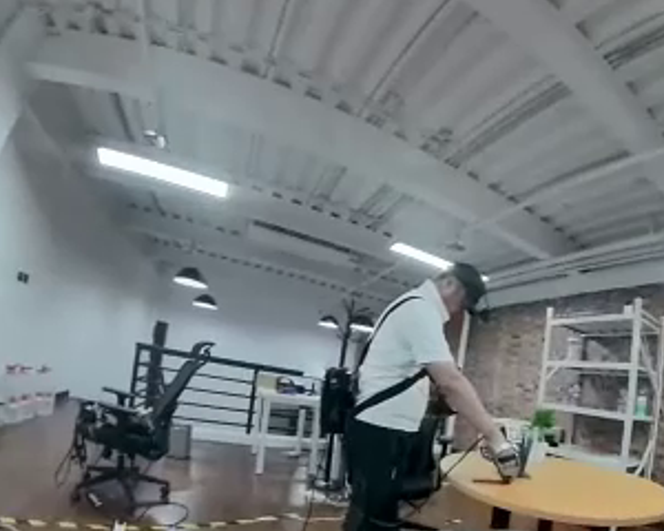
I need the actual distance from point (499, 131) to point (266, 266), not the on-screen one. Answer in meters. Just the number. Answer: 5.11
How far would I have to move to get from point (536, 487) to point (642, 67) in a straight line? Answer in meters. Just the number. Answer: 2.58
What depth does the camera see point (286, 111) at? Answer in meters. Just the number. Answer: 2.97
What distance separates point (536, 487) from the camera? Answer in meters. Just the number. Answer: 0.85
